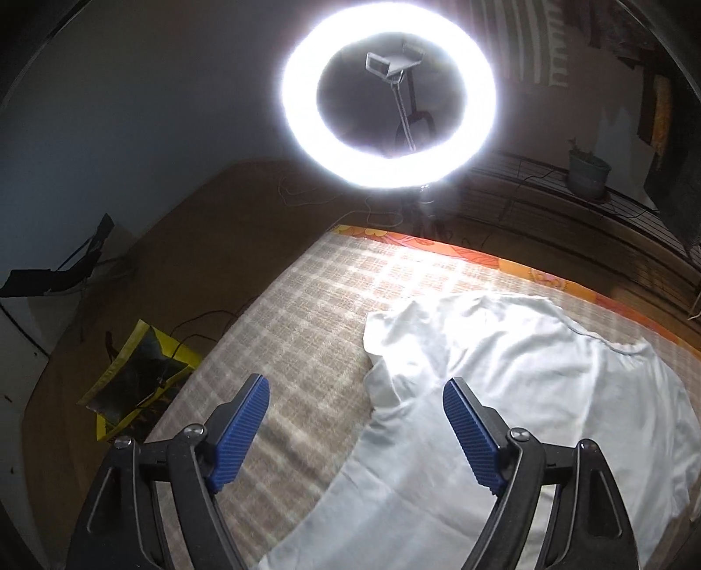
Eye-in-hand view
Does pixel (150, 166) sit beyond the 3 m mark from the camera?
[1] No
[2] Yes
[1] No
Find the real distance, not the image one, between pixel (253, 398) and pixel (488, 209).
[1] 2.251 m
[2] 1.030 m
[3] 1.522 m
[2] 1.030 m
Work out which of pixel (488, 209) and pixel (498, 155) is closer to the camera.
[1] pixel (488, 209)
[2] pixel (498, 155)
[2] pixel (498, 155)
Is it the case that pixel (253, 398) lies farther from the camera than pixel (294, 243)?
[1] No
[2] Yes
[1] No
